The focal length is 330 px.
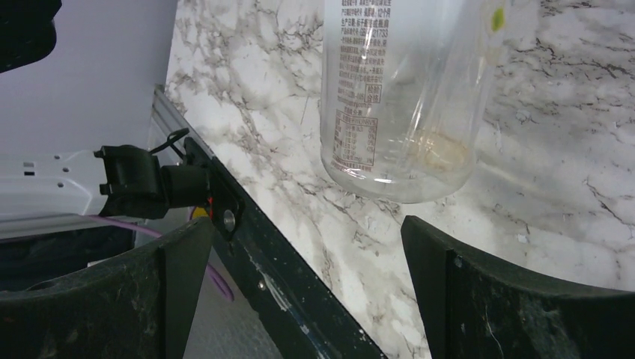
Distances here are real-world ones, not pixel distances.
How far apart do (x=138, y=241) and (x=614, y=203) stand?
35.02 inches

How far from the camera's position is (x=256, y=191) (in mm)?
405

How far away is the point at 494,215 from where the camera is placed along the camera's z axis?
206mm

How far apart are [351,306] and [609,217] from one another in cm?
20.5

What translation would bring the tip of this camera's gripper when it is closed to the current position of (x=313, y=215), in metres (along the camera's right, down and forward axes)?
(0.000, 0.016, 0.182)

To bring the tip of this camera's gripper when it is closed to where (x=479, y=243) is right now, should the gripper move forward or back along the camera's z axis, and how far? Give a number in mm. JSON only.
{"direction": "forward", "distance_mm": 64}

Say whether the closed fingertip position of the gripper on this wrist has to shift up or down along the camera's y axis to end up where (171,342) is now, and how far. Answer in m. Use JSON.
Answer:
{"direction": "down", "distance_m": 0.035}

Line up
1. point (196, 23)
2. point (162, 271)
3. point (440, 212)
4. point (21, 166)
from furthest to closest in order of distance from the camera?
point (196, 23) > point (21, 166) > point (440, 212) > point (162, 271)

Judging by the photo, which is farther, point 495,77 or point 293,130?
point 293,130

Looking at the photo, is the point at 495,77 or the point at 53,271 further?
the point at 53,271

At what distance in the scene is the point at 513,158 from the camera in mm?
196

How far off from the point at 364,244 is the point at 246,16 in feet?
1.02

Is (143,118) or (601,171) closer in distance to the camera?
(601,171)

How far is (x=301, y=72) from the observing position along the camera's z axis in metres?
0.33

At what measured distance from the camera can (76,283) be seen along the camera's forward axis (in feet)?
0.24

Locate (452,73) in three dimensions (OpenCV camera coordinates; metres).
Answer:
(0.044, -0.036, 0.107)

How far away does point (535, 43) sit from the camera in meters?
0.18

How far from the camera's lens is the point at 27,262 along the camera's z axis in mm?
684

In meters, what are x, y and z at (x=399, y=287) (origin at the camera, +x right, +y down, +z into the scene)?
(0.064, 0.085, 0.261)

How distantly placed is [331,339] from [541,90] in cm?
27.8

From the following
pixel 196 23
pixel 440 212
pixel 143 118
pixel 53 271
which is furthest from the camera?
pixel 53 271

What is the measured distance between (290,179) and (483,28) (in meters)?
0.27

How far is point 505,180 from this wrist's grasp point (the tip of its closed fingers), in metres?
0.13

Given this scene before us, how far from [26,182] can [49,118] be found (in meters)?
0.33

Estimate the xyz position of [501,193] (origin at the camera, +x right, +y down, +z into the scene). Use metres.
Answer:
(0.114, 0.007, 0.202)

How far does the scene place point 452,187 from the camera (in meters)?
0.13

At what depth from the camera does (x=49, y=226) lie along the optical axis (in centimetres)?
64.7
